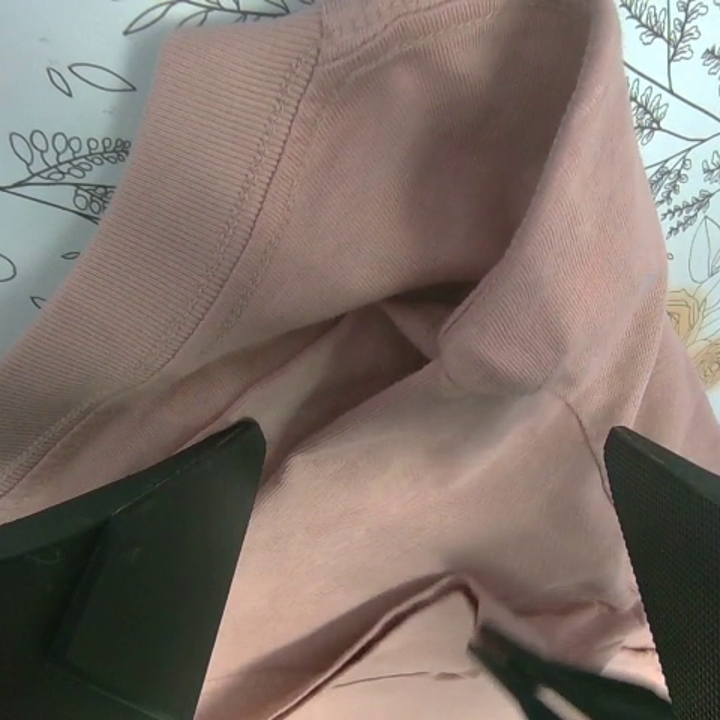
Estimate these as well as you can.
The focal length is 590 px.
> Is the pink t-shirt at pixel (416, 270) within 20 mm of the gripper's line of approach? Return JSON.
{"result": false}
> Tell me the along-axis distance from the gripper's tips to the pink t-shirt. Answer in millimetres. A rough figure will do. Return JSON.
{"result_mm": 22}
